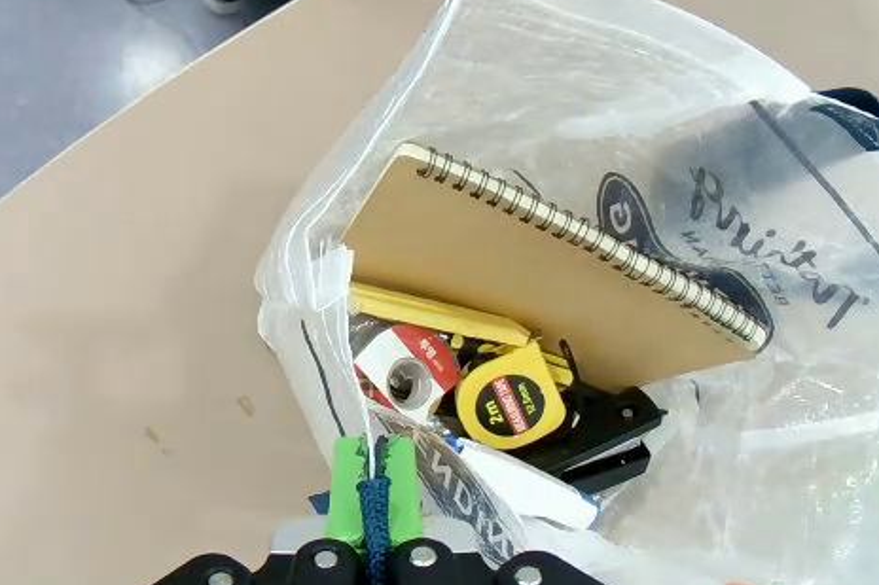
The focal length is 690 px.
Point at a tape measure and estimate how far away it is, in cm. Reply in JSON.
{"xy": [508, 400], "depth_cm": 34.2}
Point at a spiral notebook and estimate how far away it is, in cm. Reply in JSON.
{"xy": [578, 281], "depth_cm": 27.5}
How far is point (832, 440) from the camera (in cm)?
29.3
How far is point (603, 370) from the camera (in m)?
0.35
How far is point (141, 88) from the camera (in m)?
1.23
